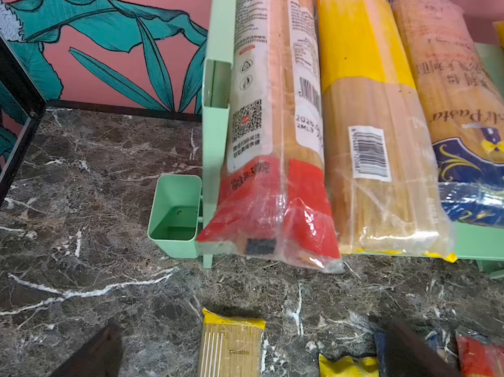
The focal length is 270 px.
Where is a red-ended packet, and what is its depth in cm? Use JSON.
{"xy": [271, 221], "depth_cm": 14.4}
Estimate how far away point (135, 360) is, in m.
0.37
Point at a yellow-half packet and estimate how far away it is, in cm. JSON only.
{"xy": [230, 347], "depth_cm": 36.4}
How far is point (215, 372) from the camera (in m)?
0.35
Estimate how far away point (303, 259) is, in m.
0.15
